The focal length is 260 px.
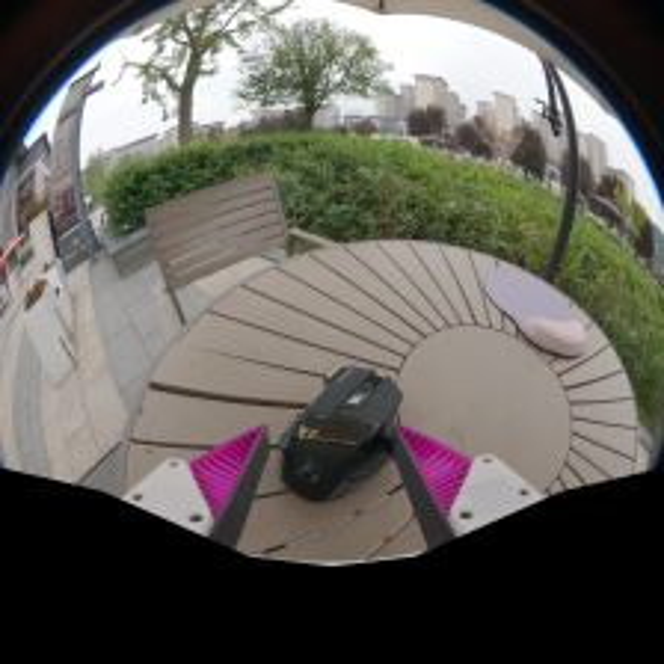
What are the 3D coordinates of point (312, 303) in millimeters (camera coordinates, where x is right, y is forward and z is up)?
(-27, 359, 38)

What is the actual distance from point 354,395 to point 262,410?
93 millimetres

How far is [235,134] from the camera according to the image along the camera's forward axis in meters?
3.282

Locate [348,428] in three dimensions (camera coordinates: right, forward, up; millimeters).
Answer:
(11, 176, -69)

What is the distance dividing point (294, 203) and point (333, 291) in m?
2.041

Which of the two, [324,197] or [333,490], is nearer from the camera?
[333,490]

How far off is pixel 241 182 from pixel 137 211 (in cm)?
241.0

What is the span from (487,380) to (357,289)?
8.94 inches

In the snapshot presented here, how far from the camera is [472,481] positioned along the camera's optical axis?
0.080 metres

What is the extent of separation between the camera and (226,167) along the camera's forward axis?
8.641 ft

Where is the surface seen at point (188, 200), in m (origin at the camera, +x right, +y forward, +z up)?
(-0.474, 0.674, 0.430)

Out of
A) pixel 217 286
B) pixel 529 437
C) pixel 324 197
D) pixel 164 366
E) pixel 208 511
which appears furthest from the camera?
pixel 324 197

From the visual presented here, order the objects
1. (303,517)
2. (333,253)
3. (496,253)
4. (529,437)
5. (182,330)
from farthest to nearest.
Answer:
(496,253), (333,253), (182,330), (529,437), (303,517)

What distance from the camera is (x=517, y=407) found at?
0.729 ft

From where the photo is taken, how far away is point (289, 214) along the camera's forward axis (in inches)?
84.82

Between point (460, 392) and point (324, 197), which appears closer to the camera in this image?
point (460, 392)

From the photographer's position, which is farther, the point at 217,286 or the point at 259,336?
the point at 217,286

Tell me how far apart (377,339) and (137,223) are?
316.2cm

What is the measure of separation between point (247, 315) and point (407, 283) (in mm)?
251

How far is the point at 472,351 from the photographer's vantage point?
0.288 m

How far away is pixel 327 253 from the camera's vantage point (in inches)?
18.88

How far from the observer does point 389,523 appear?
154mm

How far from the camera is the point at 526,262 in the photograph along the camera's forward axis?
1202 millimetres
